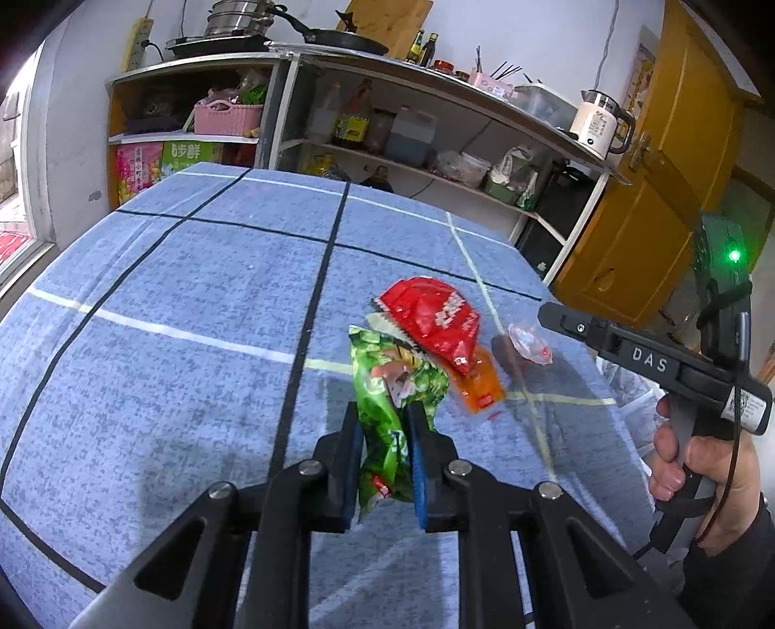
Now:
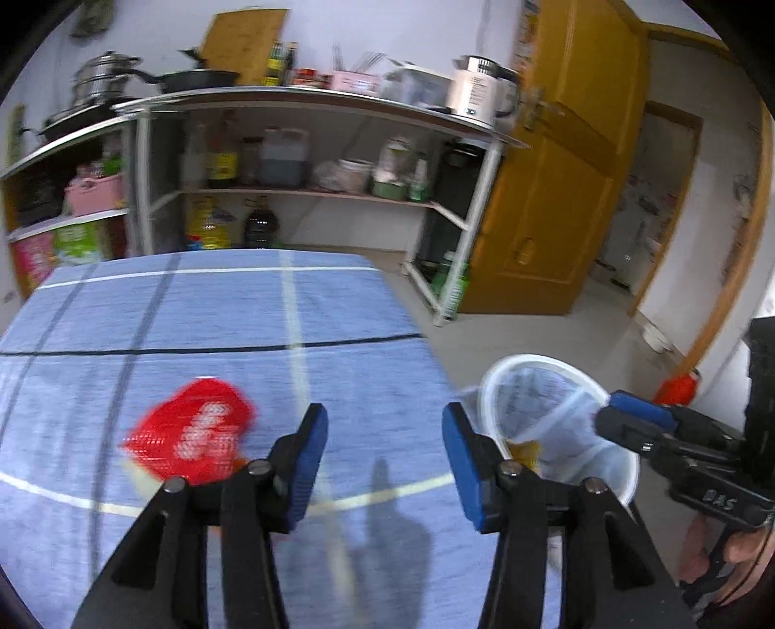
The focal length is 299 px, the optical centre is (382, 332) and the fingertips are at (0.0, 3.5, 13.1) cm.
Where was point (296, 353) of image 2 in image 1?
[482, 287]
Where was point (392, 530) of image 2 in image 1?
[570, 424]
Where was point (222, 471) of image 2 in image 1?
[470, 347]
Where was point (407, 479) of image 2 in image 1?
[575, 394]
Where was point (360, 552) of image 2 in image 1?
[552, 434]
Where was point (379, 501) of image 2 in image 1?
[563, 402]
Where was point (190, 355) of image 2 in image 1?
[392, 261]
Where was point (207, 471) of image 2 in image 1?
[459, 339]
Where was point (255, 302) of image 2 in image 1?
[438, 241]
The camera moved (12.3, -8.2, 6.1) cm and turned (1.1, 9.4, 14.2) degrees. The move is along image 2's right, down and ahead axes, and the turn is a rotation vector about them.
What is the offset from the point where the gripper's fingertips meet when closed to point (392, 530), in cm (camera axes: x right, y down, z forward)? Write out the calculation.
Same point in image 1: (570, 424)
Lens distortion: too large to triangulate
Depth ≈ 15.9 cm
Right of the camera ≈ 0.6 cm
Down from the camera ≈ 12.6 cm
Offset = (right, down, depth) − fingertips = (0.6, 12.6, 15.9) − (0.0, 3.5, 13.1) = (0.6, 9.1, 2.8) cm
Between the fingers? no
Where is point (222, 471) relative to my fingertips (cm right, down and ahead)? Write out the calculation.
Same point in image 1: (470, 347)
Lens distortion: too large to triangulate
Depth ≈ 14.4 cm
Right of the camera ≈ -9.5 cm
Down from the camera ≈ 8.3 cm
Offset = (right, down, depth) − fingertips = (-9.5, 8.3, 14.4) − (0.0, 3.5, 13.1) = (-9.5, 4.8, 1.3) cm
Between the fingers? no
